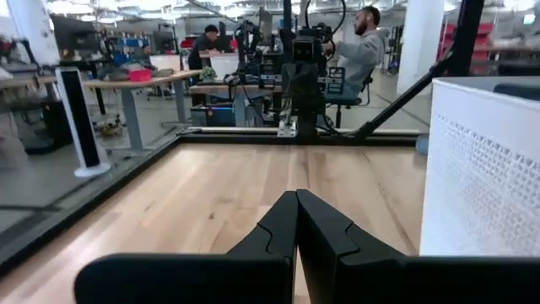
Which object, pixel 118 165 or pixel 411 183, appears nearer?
pixel 411 183

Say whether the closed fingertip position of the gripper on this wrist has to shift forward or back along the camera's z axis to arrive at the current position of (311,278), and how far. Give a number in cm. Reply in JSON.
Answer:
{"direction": "back", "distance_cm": 2.3}

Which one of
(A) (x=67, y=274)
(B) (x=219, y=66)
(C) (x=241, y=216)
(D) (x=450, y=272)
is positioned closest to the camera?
(D) (x=450, y=272)

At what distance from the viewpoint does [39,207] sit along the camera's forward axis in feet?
6.925

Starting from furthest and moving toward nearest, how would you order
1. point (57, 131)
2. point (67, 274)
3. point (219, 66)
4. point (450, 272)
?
point (57, 131) → point (219, 66) → point (67, 274) → point (450, 272)

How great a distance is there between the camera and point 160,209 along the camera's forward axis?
467mm

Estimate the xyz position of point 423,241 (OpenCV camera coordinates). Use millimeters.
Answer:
(142, 81, 254)

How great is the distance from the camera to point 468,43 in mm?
615

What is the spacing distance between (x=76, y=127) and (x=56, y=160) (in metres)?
0.780

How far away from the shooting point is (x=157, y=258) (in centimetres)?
3.5

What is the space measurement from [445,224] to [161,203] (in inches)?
17.06

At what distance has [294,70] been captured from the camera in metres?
0.559

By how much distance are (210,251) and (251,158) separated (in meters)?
0.349

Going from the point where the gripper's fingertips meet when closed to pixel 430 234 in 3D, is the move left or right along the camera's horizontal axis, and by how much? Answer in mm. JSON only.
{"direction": "right", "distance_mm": 127}

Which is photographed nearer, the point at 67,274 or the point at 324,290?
the point at 324,290

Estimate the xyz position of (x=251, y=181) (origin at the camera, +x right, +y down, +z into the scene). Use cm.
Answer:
(-4.3, 5.7, 56.3)

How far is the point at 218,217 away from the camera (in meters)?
0.442

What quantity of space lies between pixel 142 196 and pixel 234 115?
2.110 metres

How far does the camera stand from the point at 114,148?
3.228 meters

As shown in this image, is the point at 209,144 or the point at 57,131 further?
the point at 57,131

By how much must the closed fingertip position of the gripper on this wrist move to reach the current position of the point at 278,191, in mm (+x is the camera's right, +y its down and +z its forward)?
(2, 52, 414)

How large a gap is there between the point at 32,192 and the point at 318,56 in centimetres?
285.0

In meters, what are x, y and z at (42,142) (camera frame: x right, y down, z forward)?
(-2.683, -0.139, 3.164)

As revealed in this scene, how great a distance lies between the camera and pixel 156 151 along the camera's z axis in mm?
708

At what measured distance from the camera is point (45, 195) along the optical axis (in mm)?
2289

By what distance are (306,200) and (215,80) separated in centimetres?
255.5

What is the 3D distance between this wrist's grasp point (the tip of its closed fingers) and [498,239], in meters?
0.116
